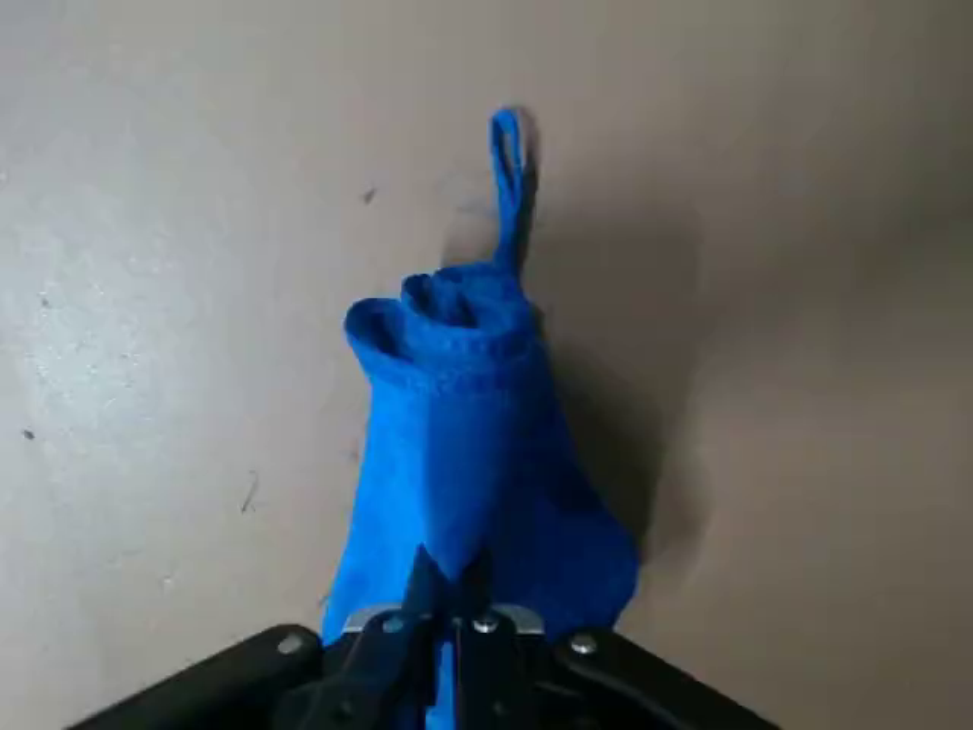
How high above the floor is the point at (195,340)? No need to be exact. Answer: About 0 cm.
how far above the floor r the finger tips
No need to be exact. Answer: About 7 cm.
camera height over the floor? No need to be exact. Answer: About 19 cm.
